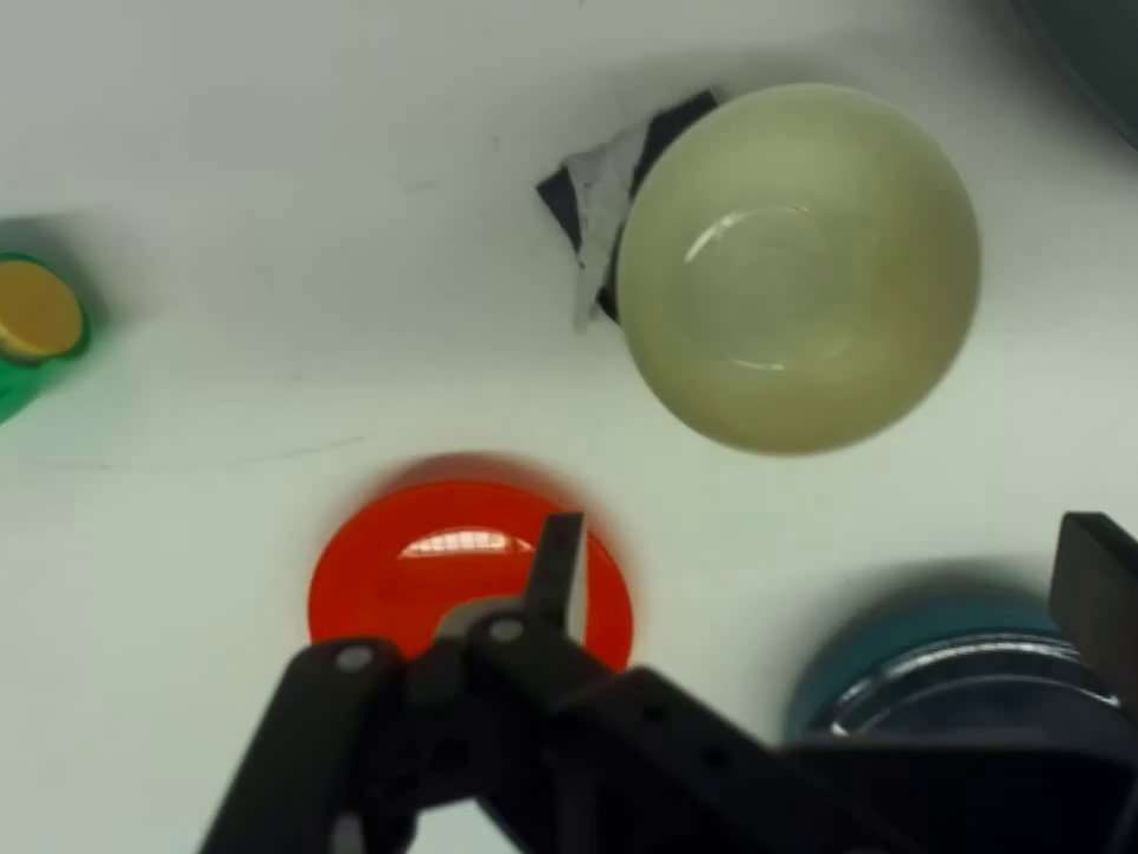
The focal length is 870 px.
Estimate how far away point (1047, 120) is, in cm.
21.8
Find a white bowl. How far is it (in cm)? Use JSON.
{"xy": [797, 273], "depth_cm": 22.2}
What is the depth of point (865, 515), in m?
0.255
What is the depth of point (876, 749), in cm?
9.6
